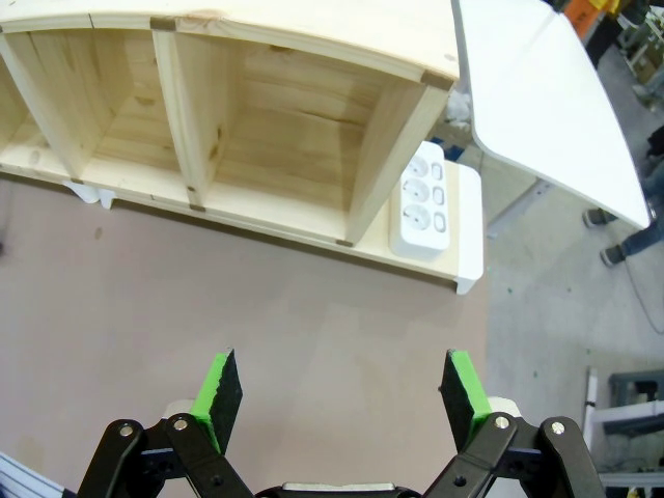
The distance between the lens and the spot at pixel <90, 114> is 40.1 centimetres.
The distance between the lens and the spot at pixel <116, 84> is 43.6 centimetres.
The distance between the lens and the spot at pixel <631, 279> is 190.9 centimetres.
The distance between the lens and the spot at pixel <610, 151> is 84.8 centimetres.
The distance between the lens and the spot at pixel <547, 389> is 147.4 centimetres.
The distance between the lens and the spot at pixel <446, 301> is 53.7 centimetres.
